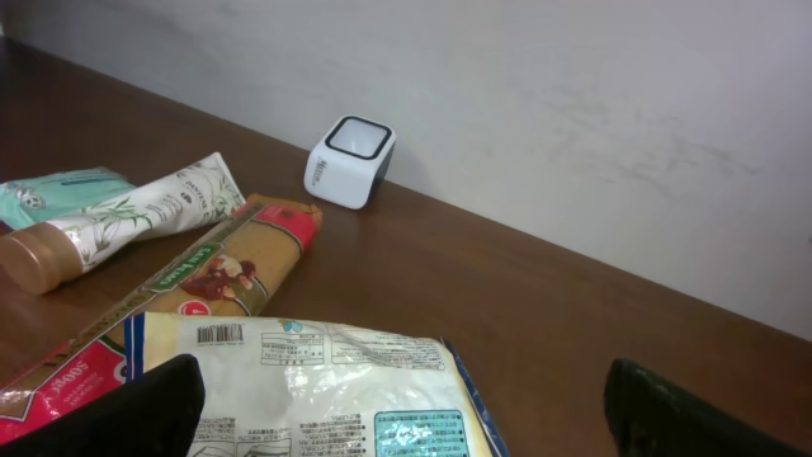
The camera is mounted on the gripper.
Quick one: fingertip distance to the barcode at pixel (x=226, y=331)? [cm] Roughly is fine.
About 19 cm straight-line.

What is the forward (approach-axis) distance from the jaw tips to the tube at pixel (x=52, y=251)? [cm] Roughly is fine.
19 cm in the pointing direction.

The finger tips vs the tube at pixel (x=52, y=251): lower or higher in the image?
The finger tips are lower in the image.

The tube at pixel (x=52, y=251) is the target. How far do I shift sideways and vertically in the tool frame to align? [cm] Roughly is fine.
Shift 25 cm left and 7 cm down.

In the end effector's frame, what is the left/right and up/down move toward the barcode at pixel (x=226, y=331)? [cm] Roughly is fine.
Shift 11 cm left and 9 cm down.

